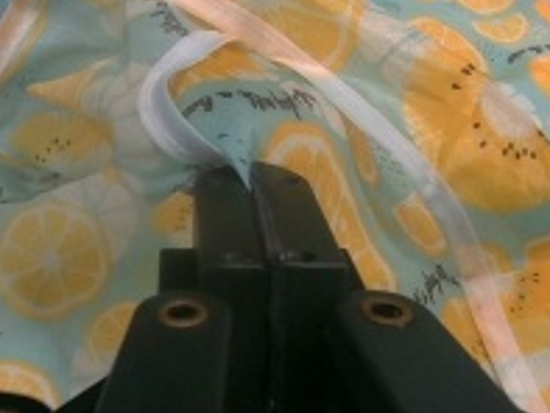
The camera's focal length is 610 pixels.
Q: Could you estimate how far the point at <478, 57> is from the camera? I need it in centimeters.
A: 34.4
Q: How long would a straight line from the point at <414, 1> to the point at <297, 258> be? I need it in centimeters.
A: 32.8
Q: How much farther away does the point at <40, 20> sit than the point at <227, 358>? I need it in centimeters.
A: 10.3
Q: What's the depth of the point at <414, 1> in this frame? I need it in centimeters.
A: 37.4
